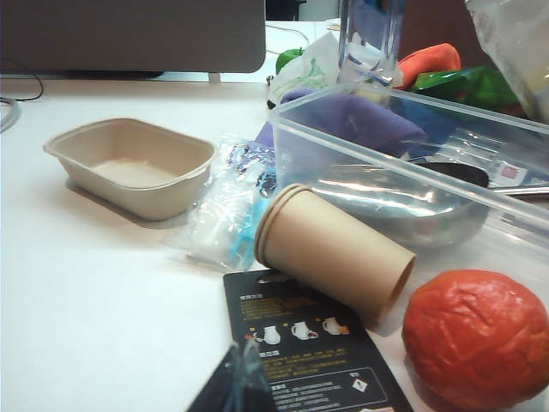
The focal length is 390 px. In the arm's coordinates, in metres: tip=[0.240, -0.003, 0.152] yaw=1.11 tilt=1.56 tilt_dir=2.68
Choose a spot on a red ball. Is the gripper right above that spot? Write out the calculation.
Red ball: pixel (475, 328)
Where the gripper would land: below the picture
Gap right in the picture ≈ 0.105 m
Gap up in the picture ≈ 0.076 m
Picture right, in the arm's axes = (cos(yaw), sin(yaw)) = (cos(1.11), sin(1.11)) = (0.445, 0.896)
Picture up, in the arm's axes = (-sin(yaw), cos(yaw)) = (-0.896, 0.445)
Move = gap right × picture right + gap up × picture up = 0.105 × (0.445, 0.896) + 0.076 × (-0.896, 0.445) = (-0.021, 0.128) m
New position = tip + move = (0.240, -0.003) + (-0.021, 0.128) = (0.219, 0.125) m
Length of the move = √((-0.021)² + 0.128²) = 0.130 m
Lined up (within 0.02 m)? 0.130 ≥ 0.02, so no
